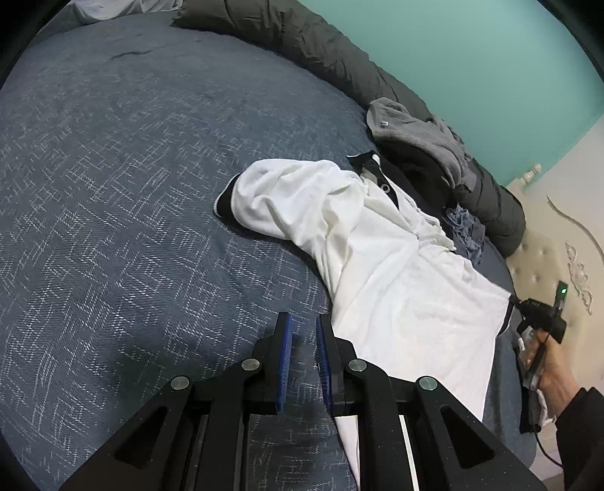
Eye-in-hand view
What's the length of the vector from the blue bedspread at <113, 189> to point <173, 133> in cm? Digits only.
9.3
I'm checking: the blue bedspread at <113, 189> further than 30 cm from the camera? Write 1 for yes and 0 for no.
0
Of point <173, 133> and point <272, 341>, which is a longer way from the camera?
point <173, 133>
Tell me how far it is between point <231, 93> and point <272, 341>. Answer in cm. Digits only.
34.8
Tell me how far into the scene point <129, 301> sits, measured from the camera. Answer in cm. Digits only.
10.9
In this picture, how far from the camera is point <421, 204> in cm? Digits only.
41.0
